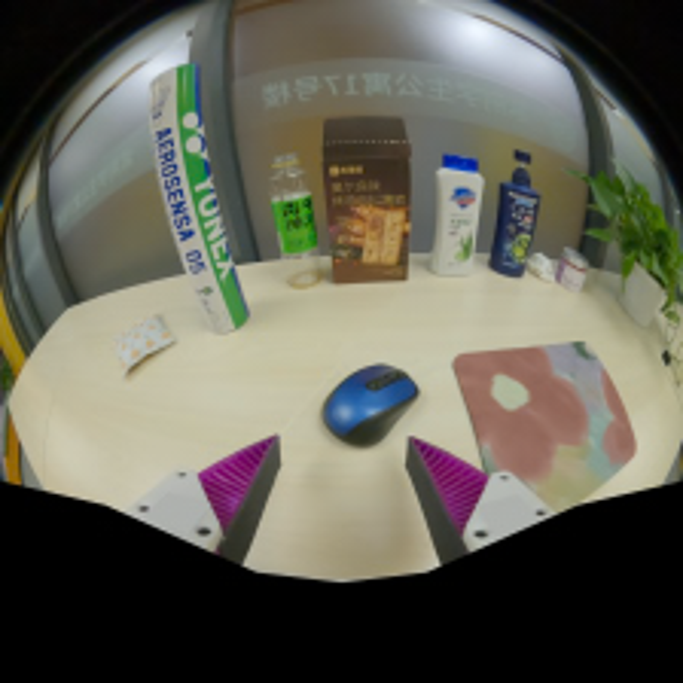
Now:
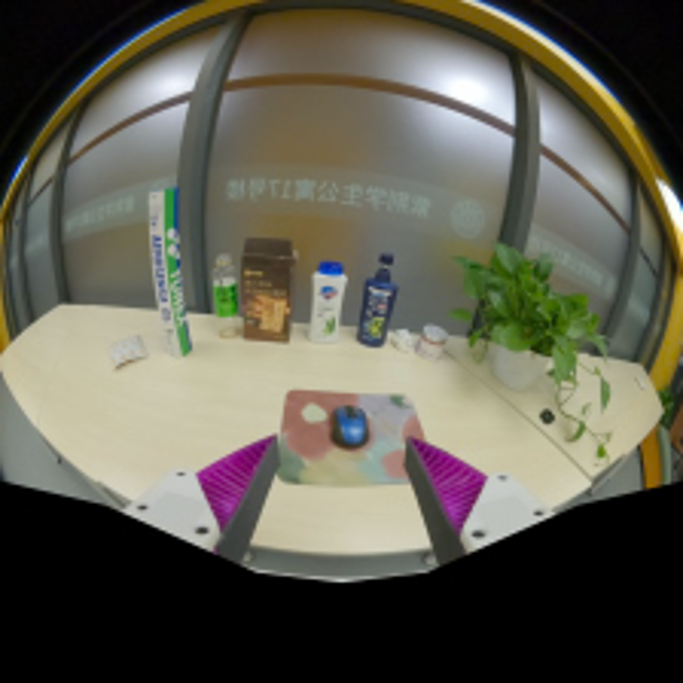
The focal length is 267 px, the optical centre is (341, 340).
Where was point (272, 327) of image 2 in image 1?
[383, 257]
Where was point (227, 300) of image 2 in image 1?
[300, 222]
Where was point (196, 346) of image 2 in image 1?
[255, 308]
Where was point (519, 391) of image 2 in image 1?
[645, 328]
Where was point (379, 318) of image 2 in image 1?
[525, 236]
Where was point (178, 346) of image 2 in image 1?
[225, 311]
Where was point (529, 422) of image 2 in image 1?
[659, 364]
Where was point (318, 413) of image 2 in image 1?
[514, 389]
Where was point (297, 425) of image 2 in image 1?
[496, 420]
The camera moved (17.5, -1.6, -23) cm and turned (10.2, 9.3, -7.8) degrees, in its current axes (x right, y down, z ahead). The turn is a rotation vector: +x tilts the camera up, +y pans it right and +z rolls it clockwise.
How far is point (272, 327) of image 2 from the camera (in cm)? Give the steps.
In image 1: (383, 257)
Lens distortion: small
Without the rotation = (383, 257) rotated by (-10.2, -9.3, 7.8) degrees = (346, 311)
Disparity in x = 346 - 272 = 74 px
Pixels from centre = 346 - 341 = 5 px
Depth = (focal length * move right - pixels from centre * move ahead) / disparity = (267 * 17.5 - 5 * (-23)) / 74 = (4672.5 - (-115)) / 74 = 4787.5 / 74 = 64.7 cm
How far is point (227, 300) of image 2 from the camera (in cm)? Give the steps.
In image 1: (300, 222)
Lens distortion: too large to triangulate
Depth by eye ≈ 59.2 cm
